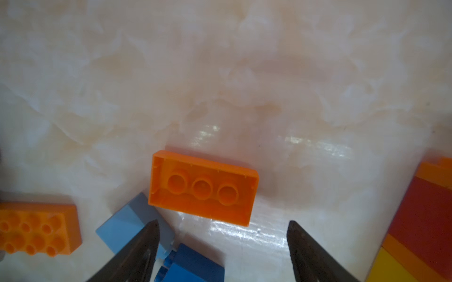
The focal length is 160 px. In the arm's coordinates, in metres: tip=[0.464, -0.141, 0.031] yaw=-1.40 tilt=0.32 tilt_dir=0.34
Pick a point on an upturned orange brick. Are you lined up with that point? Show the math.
Upturned orange brick: at (204, 189)
Going straight down, the gripper lands at: (223, 224)
Gap right in the image ≈ -0.013 m
Gap up in the image ≈ 0.018 m
Image right, in the arm's axes = (cos(yaw), sin(yaw)) = (cos(-1.40), sin(-1.40)) = (0.170, -0.985)
Image up, in the arm's axes = (-sin(yaw), cos(yaw)) = (0.985, 0.170)
Move = gap right * image right + gap up * image up = -0.013 * (0.170, -0.985) + 0.018 * (0.985, 0.170) = (0.016, 0.016) m
Goal = tip + move = (0.464, -0.141) + (0.016, 0.016) = (0.480, -0.125) m
Distance to move = sqrt(0.016^2 + 0.016^2) = 0.023 m
Lined up (within 0.02 m)? 0.023 >= 0.02, so no
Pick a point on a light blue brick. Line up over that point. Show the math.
Light blue brick: at (127, 226)
Going straight down, the gripper lands at: (223, 224)
Gap right in the image ≈ -0.063 m
Gap up in the image ≈ -0.004 m
Image right, in the arm's axes = (cos(yaw), sin(yaw)) = (cos(-1.40), sin(-1.40)) = (0.170, -0.985)
Image up, in the arm's axes = (-sin(yaw), cos(yaw)) = (0.985, 0.170)
Move = gap right * image right + gap up * image up = -0.063 * (0.170, -0.985) + (-0.004) * (0.985, 0.170) = (-0.015, 0.061) m
Goal = tip + move = (0.464, -0.141) + (-0.015, 0.061) = (0.449, -0.080) m
Distance to move = sqrt((-0.015)^2 + 0.061^2) = 0.063 m
Lined up to begin with (within 0.02 m)? 0.063 >= 0.02, so no
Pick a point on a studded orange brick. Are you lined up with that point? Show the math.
Studded orange brick: at (36, 229)
Going straight down, the gripper lands at: (223, 224)
Gap right in the image ≈ -0.136 m
Gap up in the image ≈ -0.014 m
Image right, in the arm's axes = (cos(yaw), sin(yaw)) = (cos(-1.40), sin(-1.40)) = (0.170, -0.985)
Image up, in the arm's axes = (-sin(yaw), cos(yaw)) = (0.985, 0.170)
Move = gap right * image right + gap up * image up = -0.136 * (0.170, -0.985) + (-0.014) * (0.985, 0.170) = (-0.037, 0.132) m
Goal = tip + move = (0.464, -0.141) + (-0.037, 0.132) = (0.427, -0.009) m
Distance to move = sqrt((-0.037)^2 + 0.132^2) = 0.137 m
Lined up (within 0.02 m)? 0.137 >= 0.02, so no
